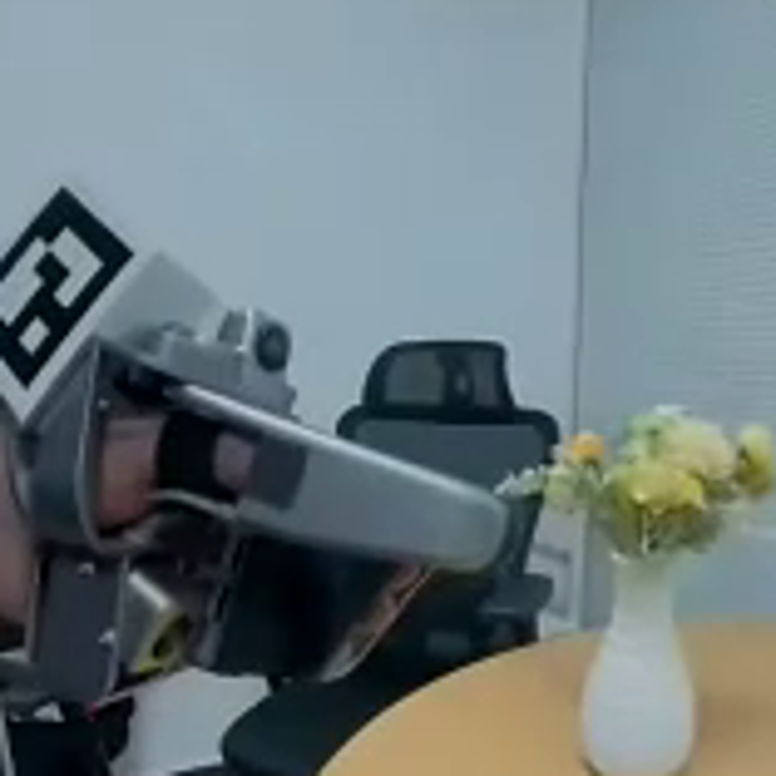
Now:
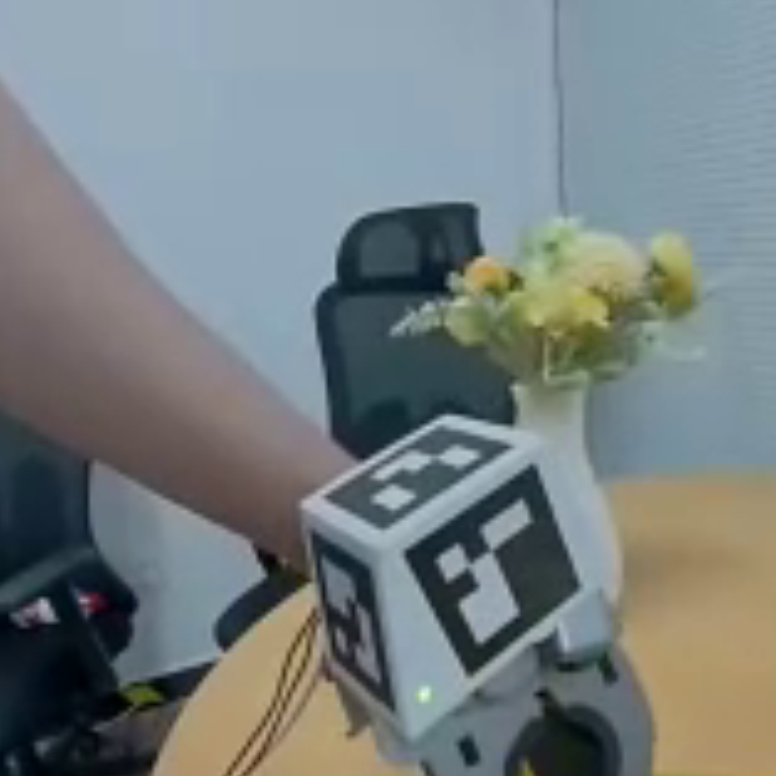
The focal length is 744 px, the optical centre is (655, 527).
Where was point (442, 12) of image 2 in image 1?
[473, 148]
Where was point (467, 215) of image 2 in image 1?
[494, 353]
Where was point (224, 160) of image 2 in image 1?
[256, 272]
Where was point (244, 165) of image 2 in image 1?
[275, 279]
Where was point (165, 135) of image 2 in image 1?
[200, 242]
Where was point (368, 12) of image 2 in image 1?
[403, 142]
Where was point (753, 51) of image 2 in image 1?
[775, 216]
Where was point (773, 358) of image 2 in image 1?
out of view
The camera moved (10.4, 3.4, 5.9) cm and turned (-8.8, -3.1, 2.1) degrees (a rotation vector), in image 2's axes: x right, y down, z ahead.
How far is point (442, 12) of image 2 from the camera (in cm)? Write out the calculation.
Match in image 1: (473, 148)
Lens distortion: too large to triangulate
Estimated depth: about 164.2 cm
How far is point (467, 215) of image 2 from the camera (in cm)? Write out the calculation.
Match in image 1: (494, 353)
Lens distortion: too large to triangulate
Estimated depth: about 145.3 cm
